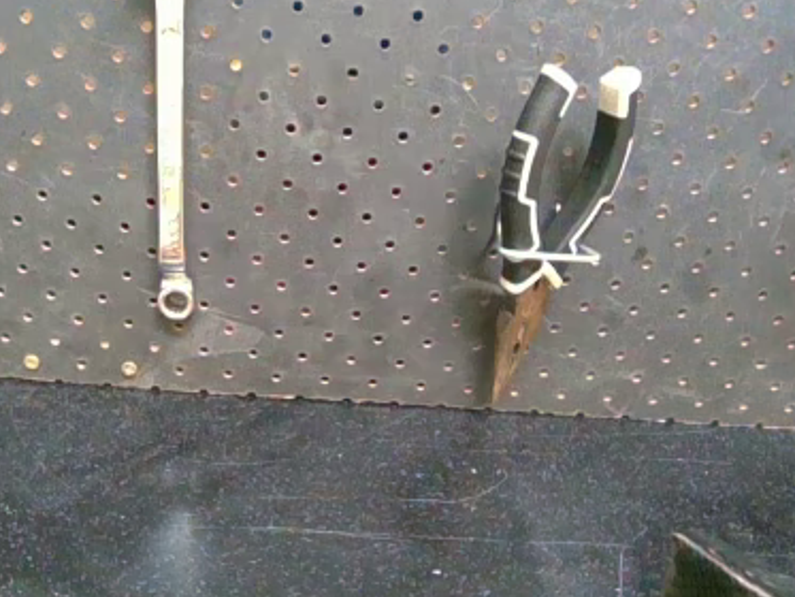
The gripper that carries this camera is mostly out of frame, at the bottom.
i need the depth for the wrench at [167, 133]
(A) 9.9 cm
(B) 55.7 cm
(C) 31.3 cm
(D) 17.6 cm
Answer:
(C) 31.3 cm
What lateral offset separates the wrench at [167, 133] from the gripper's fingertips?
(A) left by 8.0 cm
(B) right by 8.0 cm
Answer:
(A) left by 8.0 cm
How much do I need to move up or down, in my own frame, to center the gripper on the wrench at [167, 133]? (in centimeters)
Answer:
up by 1.2 cm
